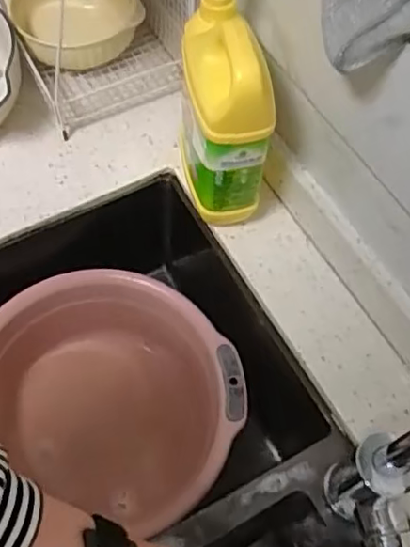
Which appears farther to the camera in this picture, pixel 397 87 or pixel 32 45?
pixel 32 45

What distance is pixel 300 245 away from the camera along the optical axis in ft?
2.213

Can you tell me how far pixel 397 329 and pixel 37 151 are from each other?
0.457 meters

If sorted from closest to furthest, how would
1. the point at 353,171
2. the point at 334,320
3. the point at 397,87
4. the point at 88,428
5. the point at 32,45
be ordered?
the point at 397,87
the point at 353,171
the point at 334,320
the point at 32,45
the point at 88,428

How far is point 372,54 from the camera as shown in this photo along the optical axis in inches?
17.58

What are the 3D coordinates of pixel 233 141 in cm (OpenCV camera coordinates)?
(2.5, -11.8, 54.4)

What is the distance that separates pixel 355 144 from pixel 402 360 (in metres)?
0.212

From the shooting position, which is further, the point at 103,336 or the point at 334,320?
the point at 103,336

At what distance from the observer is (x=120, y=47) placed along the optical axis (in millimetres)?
739

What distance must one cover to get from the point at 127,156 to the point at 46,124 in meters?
0.113

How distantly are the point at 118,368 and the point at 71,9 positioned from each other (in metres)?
0.485

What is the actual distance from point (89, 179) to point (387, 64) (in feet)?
1.218

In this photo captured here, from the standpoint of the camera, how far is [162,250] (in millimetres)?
839

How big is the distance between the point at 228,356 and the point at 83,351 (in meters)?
0.214

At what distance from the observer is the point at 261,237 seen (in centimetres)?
67.9

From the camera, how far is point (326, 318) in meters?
0.641

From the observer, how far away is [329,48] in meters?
0.460

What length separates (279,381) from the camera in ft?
2.689

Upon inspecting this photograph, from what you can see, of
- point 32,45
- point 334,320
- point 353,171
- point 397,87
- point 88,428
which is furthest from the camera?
point 88,428

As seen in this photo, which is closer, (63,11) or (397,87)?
(397,87)

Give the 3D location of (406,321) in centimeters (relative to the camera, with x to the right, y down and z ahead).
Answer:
(18.8, 4.5, 58.5)

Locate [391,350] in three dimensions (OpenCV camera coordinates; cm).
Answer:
(18.1, 7.4, 61.2)

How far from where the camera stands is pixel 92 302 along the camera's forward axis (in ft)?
2.558
